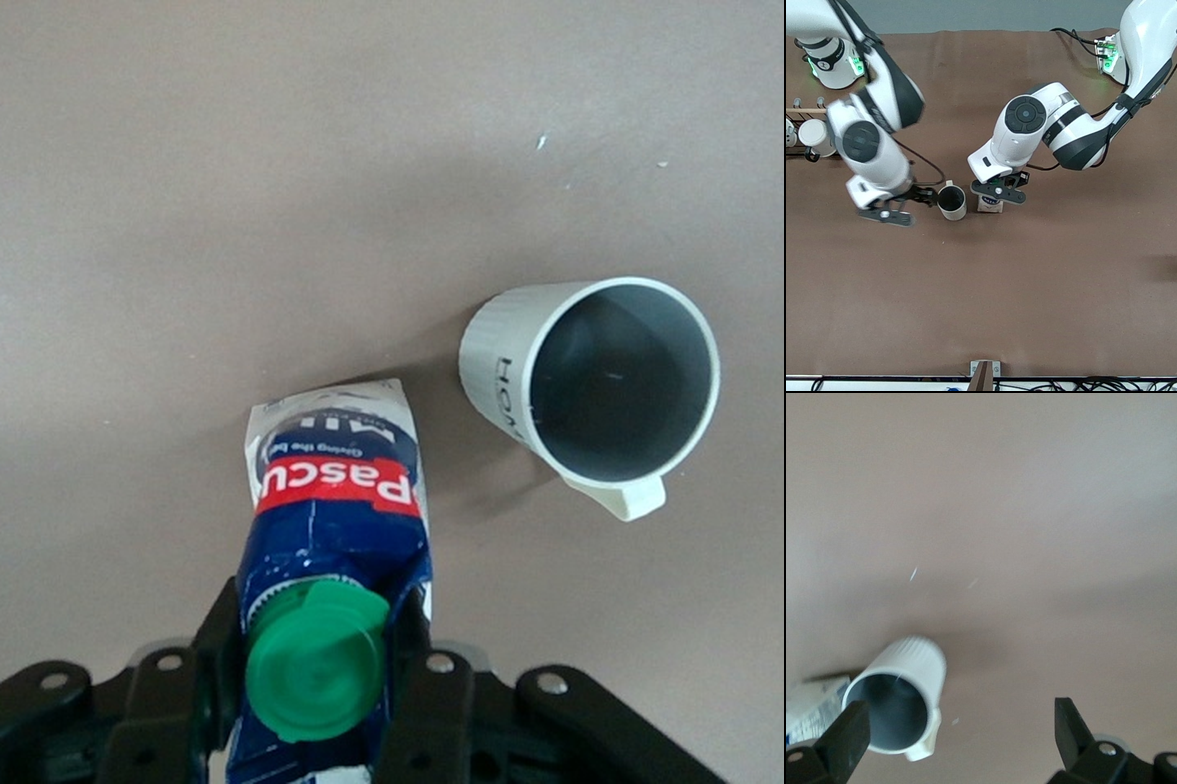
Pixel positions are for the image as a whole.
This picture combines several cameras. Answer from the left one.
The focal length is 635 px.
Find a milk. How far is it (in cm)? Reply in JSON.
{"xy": [330, 473], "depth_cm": 16.4}
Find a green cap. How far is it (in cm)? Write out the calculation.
Location: (312, 661)
Endpoints: (308, 740), (323, 577)
Size in the image = √((323 - 308)² + (740 - 577)²) = 164 px
Real size ≈ 3.2 cm
Depth = focal length × real size / size in the image = 635 × 3.2 / 164 = 12.4 cm
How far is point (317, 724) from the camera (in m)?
0.126
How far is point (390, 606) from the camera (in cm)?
13.7
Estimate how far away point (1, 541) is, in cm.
31.9
